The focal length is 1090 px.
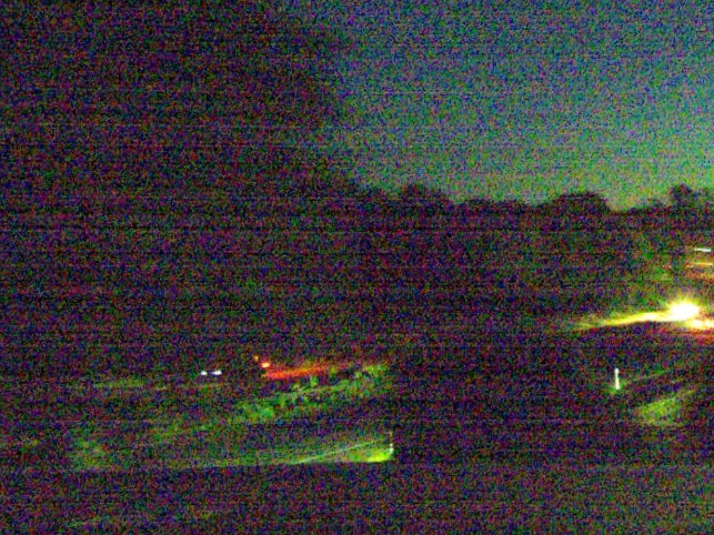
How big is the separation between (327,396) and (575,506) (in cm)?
3875

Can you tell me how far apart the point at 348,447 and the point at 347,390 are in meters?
15.8

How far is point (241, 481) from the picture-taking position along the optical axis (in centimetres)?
3466

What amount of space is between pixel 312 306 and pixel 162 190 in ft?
27.3

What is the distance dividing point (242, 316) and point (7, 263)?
3.76 metres

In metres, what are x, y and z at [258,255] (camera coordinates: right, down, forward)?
(-1.33, -0.14, 15.35)

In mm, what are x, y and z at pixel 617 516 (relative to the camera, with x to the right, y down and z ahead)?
(3943, 3605, 16026)

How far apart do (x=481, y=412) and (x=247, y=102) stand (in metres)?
11.7

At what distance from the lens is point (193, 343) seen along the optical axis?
17.2m

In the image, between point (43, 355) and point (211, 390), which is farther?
point (211, 390)

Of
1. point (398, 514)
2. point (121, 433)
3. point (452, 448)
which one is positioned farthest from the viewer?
point (452, 448)

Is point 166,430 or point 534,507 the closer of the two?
point 534,507

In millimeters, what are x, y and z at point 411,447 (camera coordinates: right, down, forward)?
(1167, 3615, 22544)

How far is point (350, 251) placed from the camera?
19139 mm

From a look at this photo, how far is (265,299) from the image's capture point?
1911 centimetres

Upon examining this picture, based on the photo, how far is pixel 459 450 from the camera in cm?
2195

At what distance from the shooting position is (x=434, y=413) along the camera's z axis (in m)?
23.1

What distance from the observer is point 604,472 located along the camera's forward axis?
15725 mm

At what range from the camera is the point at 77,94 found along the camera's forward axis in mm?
10720

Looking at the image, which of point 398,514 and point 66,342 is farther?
point 398,514

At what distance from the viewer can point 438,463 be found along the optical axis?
22.2 m

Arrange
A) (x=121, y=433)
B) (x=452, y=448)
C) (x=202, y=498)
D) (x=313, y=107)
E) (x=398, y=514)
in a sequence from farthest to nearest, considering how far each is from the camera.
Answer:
(x=202, y=498) > (x=452, y=448) > (x=121, y=433) > (x=398, y=514) > (x=313, y=107)

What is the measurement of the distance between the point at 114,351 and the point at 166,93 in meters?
10.9
